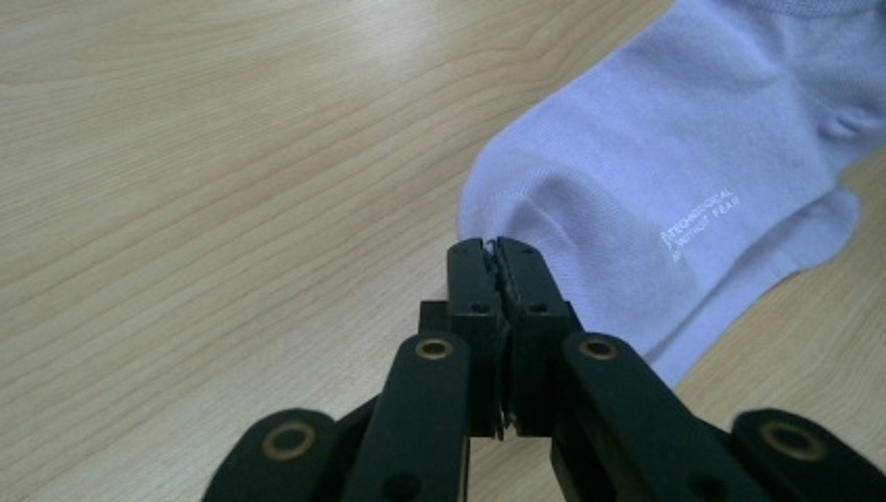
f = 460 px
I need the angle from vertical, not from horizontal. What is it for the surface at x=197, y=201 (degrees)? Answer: 90
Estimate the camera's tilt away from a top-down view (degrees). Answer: 28
